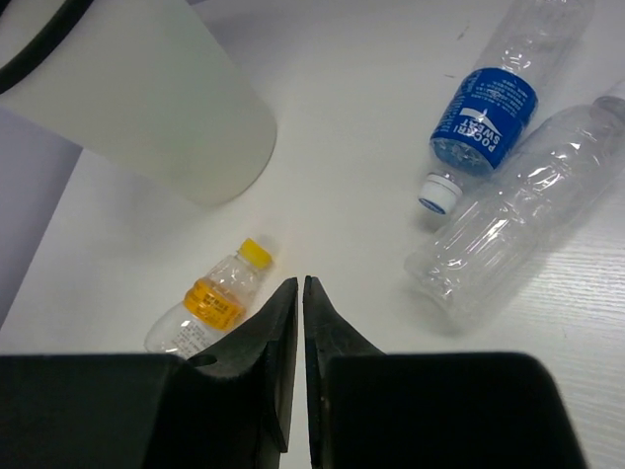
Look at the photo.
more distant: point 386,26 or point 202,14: point 202,14
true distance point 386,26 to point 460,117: 22.8 cm
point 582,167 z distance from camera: 26.3 cm
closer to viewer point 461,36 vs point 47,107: point 47,107
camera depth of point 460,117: 29.8 cm
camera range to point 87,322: 52.2 cm
